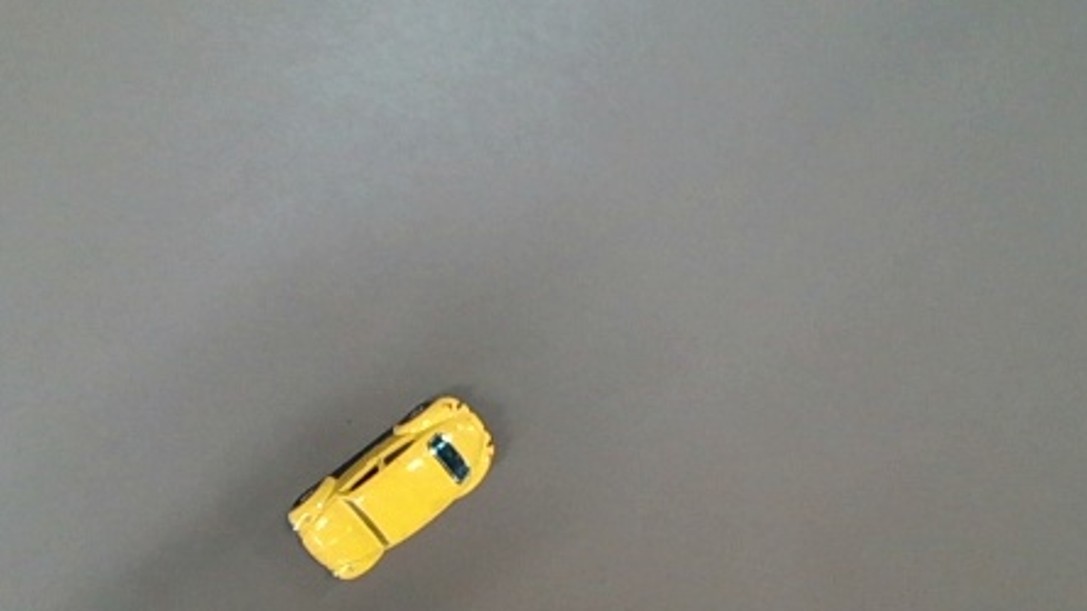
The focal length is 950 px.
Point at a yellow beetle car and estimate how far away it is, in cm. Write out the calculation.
Pixel: (431, 458)
Endpoints: (309, 552), (479, 421)
Size in the image = √((479 - 309)² + (552 - 421)²) = 215 px
Real size ≈ 10.6 cm
Depth = focal length × real size / size in the image = 950 × 10.6 / 215 = 46.8 cm
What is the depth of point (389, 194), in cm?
44.6
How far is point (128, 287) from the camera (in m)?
0.45
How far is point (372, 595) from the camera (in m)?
0.50
